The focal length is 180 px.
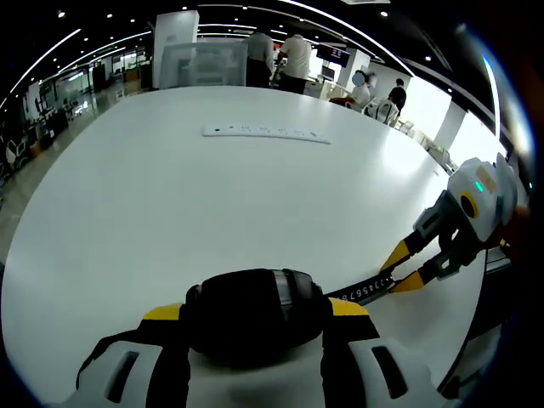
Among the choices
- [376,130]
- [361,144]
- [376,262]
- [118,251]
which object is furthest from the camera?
[376,130]

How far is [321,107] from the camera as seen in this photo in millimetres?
636

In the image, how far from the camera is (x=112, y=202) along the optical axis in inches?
7.16

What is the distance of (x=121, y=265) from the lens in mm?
138

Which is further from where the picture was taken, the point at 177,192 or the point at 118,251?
the point at 177,192

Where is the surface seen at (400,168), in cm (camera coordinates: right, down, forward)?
(42.5, -14.2, 41.2)

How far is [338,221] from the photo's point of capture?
0.724 feet

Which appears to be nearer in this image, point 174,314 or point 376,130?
point 174,314

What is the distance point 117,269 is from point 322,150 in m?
0.40

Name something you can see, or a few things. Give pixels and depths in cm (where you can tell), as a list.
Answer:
- blade (361, 291): 15.3 cm
- black tape measure case (256, 315)

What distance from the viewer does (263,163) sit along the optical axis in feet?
0.90

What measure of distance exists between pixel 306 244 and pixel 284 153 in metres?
0.18

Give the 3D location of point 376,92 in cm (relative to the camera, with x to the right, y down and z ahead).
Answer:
(218.3, -233.6, 228.1)

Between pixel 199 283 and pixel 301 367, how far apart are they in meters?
0.12

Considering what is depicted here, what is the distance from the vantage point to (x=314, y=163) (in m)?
0.30

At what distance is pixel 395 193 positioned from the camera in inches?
12.02

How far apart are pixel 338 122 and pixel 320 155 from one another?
329mm

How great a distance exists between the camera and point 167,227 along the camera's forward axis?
0.18m
